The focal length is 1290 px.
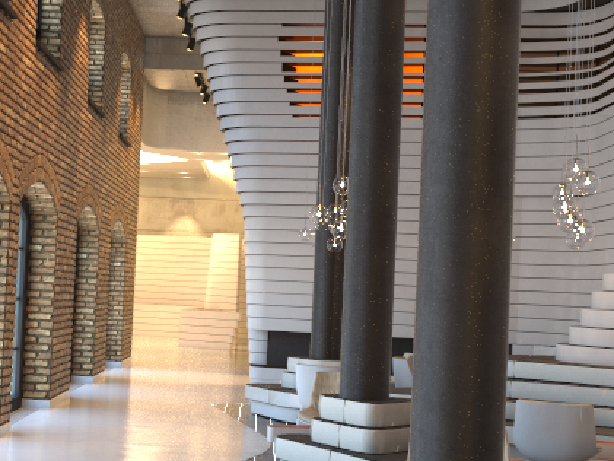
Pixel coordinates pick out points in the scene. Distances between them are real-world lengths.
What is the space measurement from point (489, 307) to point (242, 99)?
44.0 feet

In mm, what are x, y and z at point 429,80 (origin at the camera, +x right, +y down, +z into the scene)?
(489, -602, 5263)

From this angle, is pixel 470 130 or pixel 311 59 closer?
pixel 470 130

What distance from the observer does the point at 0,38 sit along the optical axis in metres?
11.1

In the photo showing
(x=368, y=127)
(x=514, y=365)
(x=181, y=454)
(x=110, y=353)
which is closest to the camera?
(x=368, y=127)

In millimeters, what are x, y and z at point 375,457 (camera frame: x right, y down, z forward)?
(475, 1589, 9044)

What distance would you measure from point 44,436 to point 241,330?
24951 millimetres

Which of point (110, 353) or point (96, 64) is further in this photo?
point (110, 353)

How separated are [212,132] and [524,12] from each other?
1397cm

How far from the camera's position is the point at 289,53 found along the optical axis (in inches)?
727

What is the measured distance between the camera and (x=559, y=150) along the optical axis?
1733 cm

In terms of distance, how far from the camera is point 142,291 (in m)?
36.7

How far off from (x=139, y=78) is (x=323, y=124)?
30.3ft

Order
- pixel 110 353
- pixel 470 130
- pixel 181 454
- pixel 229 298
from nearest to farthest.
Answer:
pixel 470 130 → pixel 181 454 → pixel 110 353 → pixel 229 298

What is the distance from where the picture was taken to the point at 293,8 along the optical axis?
18125 millimetres

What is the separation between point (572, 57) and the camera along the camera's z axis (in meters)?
17.5

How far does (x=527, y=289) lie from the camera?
1746cm

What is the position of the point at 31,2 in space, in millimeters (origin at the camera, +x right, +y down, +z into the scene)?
(-2696, -2234, 12447)

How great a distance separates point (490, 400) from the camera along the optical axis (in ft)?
16.8

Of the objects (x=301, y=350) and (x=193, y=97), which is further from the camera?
(x=193, y=97)

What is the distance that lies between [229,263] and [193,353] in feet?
18.9

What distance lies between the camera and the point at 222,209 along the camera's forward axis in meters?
38.9

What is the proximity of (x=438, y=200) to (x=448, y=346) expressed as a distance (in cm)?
58
